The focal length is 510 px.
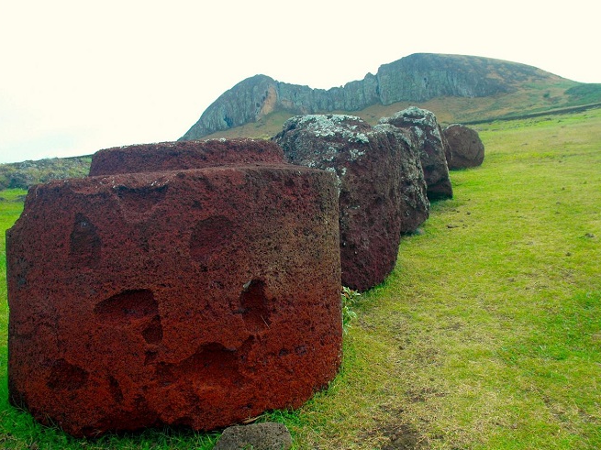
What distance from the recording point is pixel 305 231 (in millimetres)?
3813

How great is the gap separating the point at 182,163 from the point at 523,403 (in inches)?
123

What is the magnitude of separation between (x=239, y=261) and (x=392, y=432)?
1.58 m

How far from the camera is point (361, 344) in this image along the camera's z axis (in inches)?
190

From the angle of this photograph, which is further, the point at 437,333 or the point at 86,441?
the point at 437,333

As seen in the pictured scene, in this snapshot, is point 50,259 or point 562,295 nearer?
point 50,259

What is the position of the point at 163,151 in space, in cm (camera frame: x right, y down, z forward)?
(-103, -55, 384)

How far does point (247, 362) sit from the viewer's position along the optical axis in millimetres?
3552

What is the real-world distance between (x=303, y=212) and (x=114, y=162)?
1.50m

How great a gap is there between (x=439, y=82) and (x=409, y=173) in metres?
58.8

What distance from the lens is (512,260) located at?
6813 mm

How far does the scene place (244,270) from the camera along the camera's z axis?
3.46 metres

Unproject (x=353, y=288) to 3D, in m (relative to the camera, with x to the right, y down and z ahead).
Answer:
(0.66, 0.79, 6.26)

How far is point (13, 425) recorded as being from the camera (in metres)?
3.56

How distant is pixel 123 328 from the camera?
331 cm

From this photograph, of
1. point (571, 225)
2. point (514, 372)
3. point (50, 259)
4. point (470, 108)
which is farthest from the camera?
point (470, 108)

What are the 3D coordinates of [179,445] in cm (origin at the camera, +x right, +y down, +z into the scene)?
(-80, 147, 338)

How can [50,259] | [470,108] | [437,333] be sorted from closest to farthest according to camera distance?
[50,259] < [437,333] < [470,108]

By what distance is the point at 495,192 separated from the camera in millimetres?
10876

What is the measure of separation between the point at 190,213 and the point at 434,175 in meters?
8.28

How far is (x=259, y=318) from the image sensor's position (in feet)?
11.9

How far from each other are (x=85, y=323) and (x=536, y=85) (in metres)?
61.2
